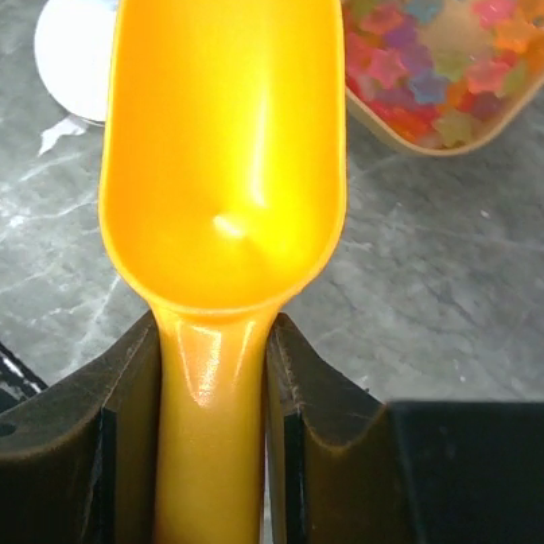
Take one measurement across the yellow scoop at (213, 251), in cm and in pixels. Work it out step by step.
Physical size ≈ 5.0 cm
Opposite edges: (108, 251), (330, 251)
Size in the image = 330 − 108 = 222 px
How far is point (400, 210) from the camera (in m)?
0.33
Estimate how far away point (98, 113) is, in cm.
32.8
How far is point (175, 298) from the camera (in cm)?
12.6
